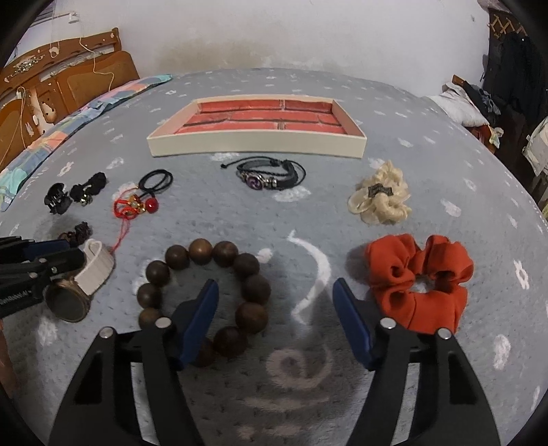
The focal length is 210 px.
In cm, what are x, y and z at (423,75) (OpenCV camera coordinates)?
(113.6, -114.3, 98.9)

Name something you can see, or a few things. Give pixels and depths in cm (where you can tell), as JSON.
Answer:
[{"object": "red-lined tray", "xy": [257, 149], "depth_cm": 28.3}, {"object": "grey bed cover", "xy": [428, 154], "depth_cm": 32.3}, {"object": "wooden bead bracelet", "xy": [251, 317]}, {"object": "orange scrunchie", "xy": [421, 278]}]

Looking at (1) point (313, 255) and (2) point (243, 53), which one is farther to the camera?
(2) point (243, 53)

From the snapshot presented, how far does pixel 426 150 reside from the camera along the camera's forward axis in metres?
0.34

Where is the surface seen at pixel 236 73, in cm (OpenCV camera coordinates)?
(-21.6, -86.0, 96.0)

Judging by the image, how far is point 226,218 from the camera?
19.1 centimetres

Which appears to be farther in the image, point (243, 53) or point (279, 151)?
point (243, 53)

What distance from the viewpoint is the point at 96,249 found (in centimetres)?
13.7

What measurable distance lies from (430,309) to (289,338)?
9.0 centimetres

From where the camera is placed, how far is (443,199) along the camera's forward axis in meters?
0.22

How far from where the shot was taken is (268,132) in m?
0.26

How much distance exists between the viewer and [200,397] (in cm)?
8.6

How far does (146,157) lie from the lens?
289 mm

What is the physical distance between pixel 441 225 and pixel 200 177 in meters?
0.29

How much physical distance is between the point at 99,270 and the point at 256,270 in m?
0.13

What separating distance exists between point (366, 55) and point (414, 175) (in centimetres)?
139.6

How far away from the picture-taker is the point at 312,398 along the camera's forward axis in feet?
0.29

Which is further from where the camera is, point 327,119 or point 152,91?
point 152,91
